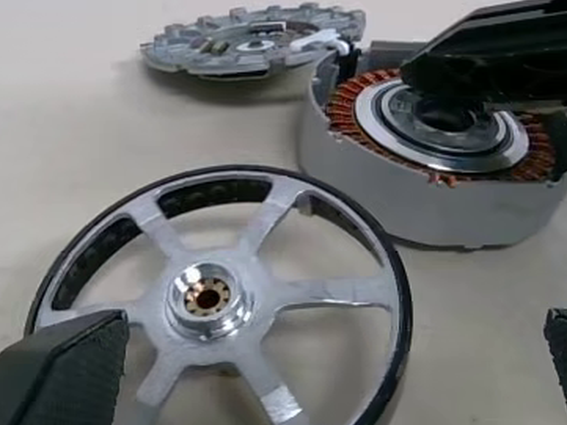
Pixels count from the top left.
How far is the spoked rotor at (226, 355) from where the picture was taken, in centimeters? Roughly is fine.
12 cm
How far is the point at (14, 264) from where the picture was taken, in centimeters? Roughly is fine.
16 cm
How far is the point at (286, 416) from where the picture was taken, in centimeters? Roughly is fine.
11 cm
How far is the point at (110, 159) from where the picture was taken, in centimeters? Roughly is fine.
20 cm
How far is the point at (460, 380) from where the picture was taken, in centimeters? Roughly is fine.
15 cm
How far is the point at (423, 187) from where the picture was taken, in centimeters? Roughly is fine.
17 cm
